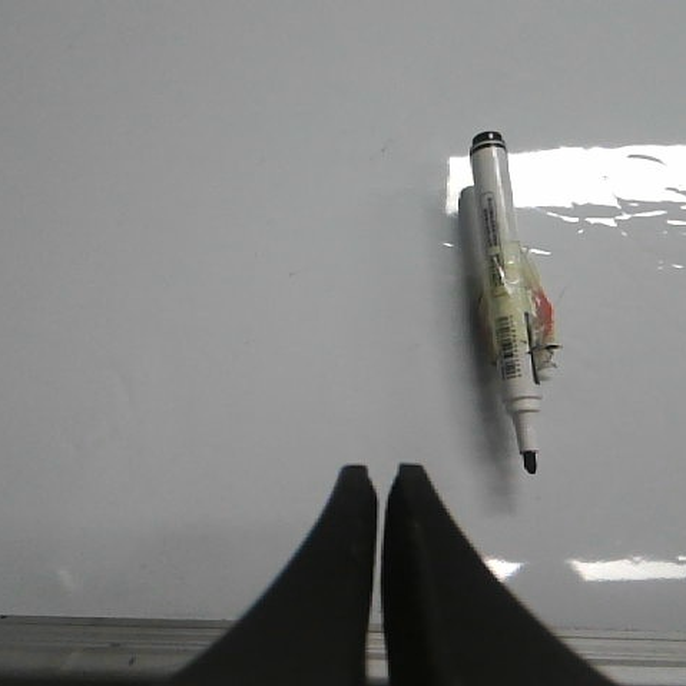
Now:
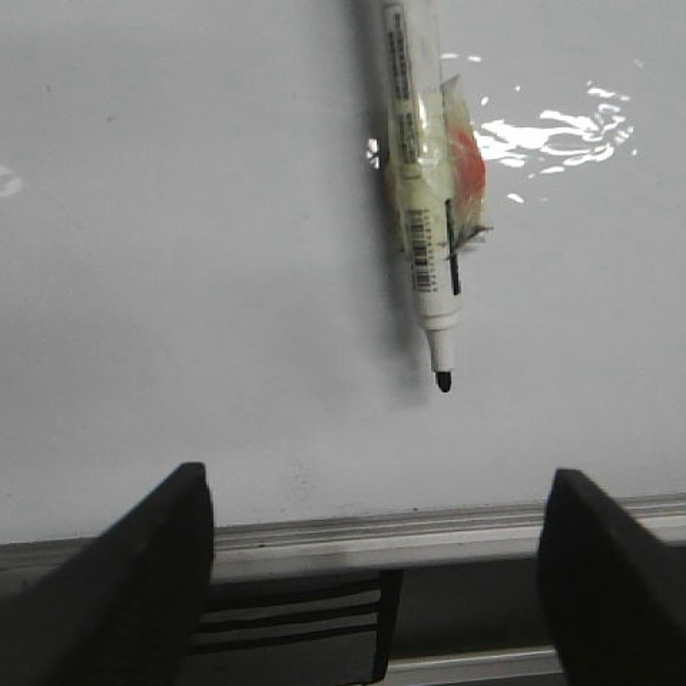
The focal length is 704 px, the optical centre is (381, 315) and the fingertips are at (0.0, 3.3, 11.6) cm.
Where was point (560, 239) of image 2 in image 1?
[619, 376]
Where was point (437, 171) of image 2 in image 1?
[518, 291]
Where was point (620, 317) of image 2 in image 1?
[678, 444]
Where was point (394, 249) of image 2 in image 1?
[487, 368]
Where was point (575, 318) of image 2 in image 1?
[639, 442]
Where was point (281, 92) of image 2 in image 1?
[407, 262]
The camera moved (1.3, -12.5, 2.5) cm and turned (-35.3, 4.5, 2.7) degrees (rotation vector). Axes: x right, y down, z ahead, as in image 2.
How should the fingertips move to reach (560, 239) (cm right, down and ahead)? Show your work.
Match in image 1: (619, 376)
Lens distortion: small
With the camera's turn undone = (619, 376) rotated by (35.3, -4.5, -2.7) degrees = (581, -105)
Parallax in y = -105 - 239 = -344 px
Pixels from centre = -105 - 315 = -420 px
Depth = (focal length * move down - pixels from centre * move ahead) / parallax = (704 * (-12.5) - (-420) * 2.5) / (-344) = (-8800 - (-1050)) / (-344) = -7750 / (-344) = 22.5 cm
Right of the camera = (x - centre x) * depth / focal length = (560 - 381) * 22.5 / 704 = 5.7 cm
Down from the camera = (y - centre y) * depth / focal length = (239 - 315) * 22.5 / 704 = -2.4 cm
From the fingertips = (right, down, depth) - fingertips = (5.7, -2.4, 22.5) - (0.0, 3.3, 11.6) = (5.7, -5.7, 10.9) cm
Between the fingers? no
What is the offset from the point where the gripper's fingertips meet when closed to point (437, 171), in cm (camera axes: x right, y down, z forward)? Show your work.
Match in image 1: (518, 291)
Lens distortion: small
With the camera's turn undone = (518, 291) rotated by (35.3, -4.5, -2.7) degrees = (473, -224)
Parallax in y = -224 - 171 = -395 px
Pixels from centre = -224 - 315 = -539 px
Depth = (focal length * move down - pixels from centre * move ahead) / parallax = (704 * (-12.5) - (-539) * 2.5) / (-395) = (-8800 - (-1347.5)) / (-395) = -7452.5 / (-395) = 18.9 cm
Right of the camera = (x - centre x) * depth / focal length = (437 - 381) * 18.9 / 704 = 1.5 cm
Down from the camera = (y - centre y) * depth / focal length = (171 - 315) * 18.9 / 704 = -3.9 cm
From the fingertips = (right, down, depth) - fingertips = (1.5, -3.9, 18.9) - (0.0, 3.3, 11.6) = (1.5, -7.2, 7.3) cm
Between the fingers? no
